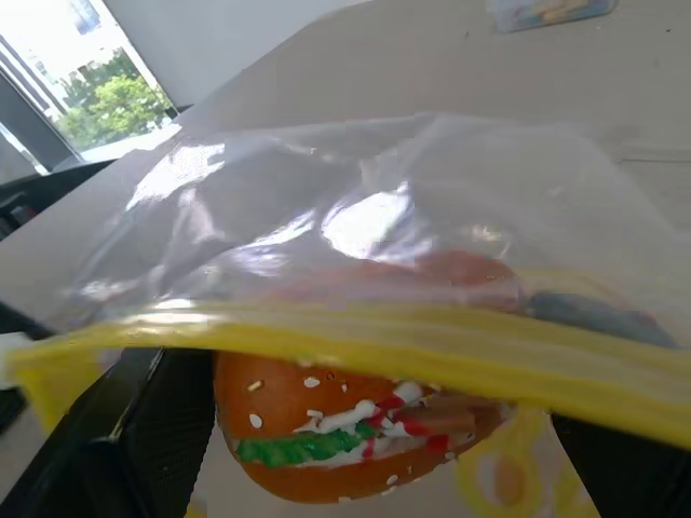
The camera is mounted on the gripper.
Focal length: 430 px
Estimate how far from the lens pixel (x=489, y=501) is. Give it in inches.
Roughly 4.7 in.
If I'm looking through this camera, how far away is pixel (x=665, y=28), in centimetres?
Roughly 25.7 cm.
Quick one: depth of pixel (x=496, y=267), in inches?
Roughly 3.3 in.
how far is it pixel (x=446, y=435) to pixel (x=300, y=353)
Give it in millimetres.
Roughly 27 mm.
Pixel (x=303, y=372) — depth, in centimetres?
Roughly 6.5 cm.
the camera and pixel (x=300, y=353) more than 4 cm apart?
Yes.
